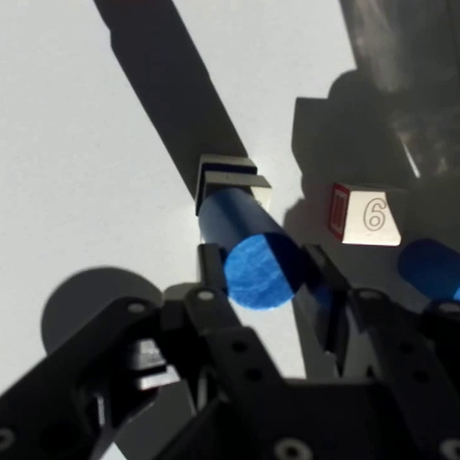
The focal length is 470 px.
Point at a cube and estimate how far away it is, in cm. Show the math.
Position in the image: (362, 224)
Edges: (329, 212), (394, 217)
Size in pixels = √((394 - 329)² + (217 - 212)²) = 65 px
Actual size ≈ 3.4 cm
Depth = focal length · actual size / size in pixels = 470 · 3.4 / 65 = 24.6 cm
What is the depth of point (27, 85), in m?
0.26
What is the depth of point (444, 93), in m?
0.26
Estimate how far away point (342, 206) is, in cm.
25.2
